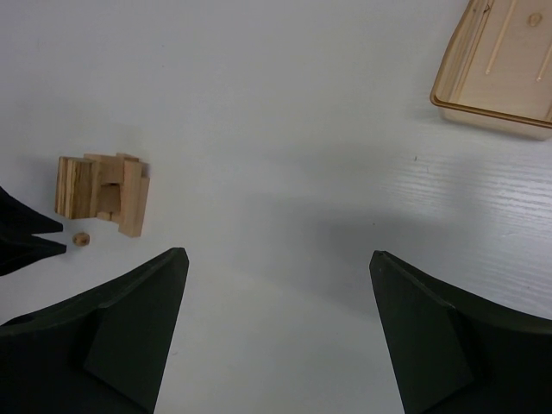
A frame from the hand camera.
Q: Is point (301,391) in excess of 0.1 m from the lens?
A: yes
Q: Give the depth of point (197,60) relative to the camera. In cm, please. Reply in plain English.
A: The camera sees point (197,60) at a depth of 36.6 cm.
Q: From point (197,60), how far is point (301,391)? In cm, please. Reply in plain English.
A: Straight-line distance, point (197,60) to point (301,391): 35.7 cm.
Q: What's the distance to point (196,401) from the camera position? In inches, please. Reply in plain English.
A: Point (196,401) appears at a camera distance of 15.3 in.
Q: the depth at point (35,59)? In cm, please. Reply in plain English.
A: Point (35,59) is at a depth of 50.4 cm.
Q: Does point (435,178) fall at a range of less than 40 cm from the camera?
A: yes
